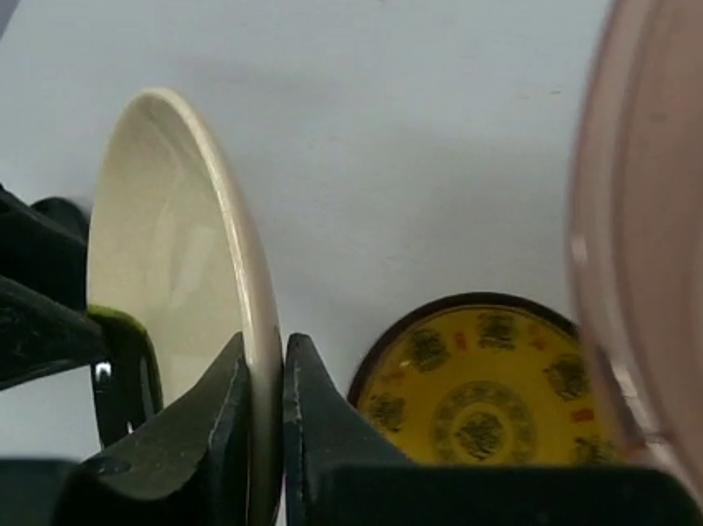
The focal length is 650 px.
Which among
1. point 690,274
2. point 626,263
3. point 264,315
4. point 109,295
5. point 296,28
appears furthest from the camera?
point 296,28

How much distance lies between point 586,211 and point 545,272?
161 mm

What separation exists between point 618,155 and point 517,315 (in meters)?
0.159

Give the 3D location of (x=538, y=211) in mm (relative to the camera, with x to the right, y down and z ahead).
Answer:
(102, -28, 363)

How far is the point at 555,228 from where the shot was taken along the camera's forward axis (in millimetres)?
357

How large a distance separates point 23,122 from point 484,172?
0.507m

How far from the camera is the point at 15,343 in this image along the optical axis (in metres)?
0.220

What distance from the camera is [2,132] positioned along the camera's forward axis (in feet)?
2.201

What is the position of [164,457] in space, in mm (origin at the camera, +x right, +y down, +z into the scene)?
(-23, 23, 76)

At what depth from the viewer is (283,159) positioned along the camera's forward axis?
0.464 meters

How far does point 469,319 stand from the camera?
0.358 m

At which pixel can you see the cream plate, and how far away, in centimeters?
(169, 249), 21.3 centimeters

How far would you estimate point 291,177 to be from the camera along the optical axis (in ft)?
1.494

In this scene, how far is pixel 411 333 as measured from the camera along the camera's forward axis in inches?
14.63

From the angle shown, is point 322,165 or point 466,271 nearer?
point 466,271

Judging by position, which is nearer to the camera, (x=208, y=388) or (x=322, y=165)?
(x=208, y=388)

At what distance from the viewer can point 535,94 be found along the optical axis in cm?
38.5

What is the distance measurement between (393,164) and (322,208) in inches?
2.20
